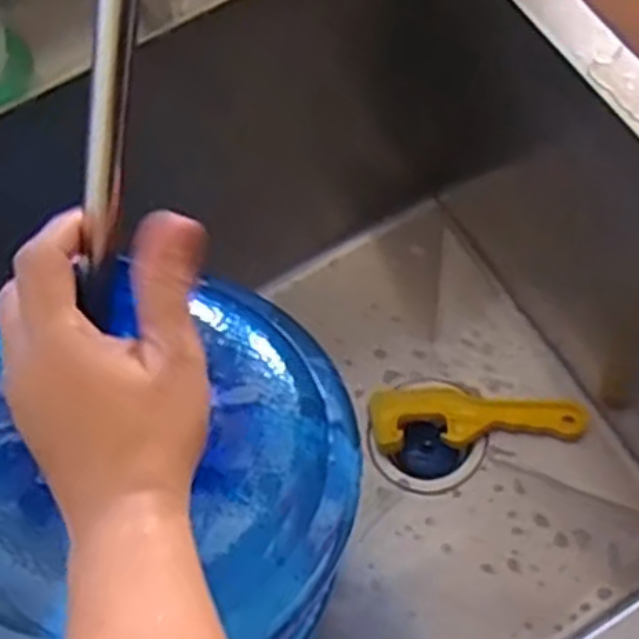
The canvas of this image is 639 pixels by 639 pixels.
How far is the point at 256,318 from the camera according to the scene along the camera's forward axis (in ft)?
1.77

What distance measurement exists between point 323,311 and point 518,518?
28.3cm

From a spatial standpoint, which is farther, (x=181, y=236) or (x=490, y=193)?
(x=490, y=193)

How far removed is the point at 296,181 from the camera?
950 millimetres

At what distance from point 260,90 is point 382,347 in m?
0.28

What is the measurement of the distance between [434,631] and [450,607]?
0.082ft

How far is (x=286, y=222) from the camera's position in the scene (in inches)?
38.57

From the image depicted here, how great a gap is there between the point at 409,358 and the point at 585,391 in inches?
6.93

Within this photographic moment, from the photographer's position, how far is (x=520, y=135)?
0.89 m

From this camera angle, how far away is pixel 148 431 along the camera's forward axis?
356 mm

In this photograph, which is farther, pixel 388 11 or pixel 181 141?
pixel 181 141

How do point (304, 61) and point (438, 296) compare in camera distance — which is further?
point (438, 296)

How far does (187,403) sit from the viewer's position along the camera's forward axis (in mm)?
364

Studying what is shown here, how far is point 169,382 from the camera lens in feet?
1.19

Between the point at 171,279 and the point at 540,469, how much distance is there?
0.56 meters

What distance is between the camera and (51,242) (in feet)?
1.22

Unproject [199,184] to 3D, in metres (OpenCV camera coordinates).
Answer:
(-0.122, -0.140, 0.943)

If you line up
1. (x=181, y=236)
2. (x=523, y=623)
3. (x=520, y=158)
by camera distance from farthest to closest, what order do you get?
(x=520, y=158) > (x=523, y=623) > (x=181, y=236)

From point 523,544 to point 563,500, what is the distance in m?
0.06

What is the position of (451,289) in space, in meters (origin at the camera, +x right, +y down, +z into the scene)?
(0.143, -0.032, 0.955)

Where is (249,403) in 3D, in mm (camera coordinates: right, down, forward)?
(-36, 45, 481)

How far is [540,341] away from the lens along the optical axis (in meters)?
0.88

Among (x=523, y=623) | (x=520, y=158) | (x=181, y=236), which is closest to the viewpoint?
(x=181, y=236)
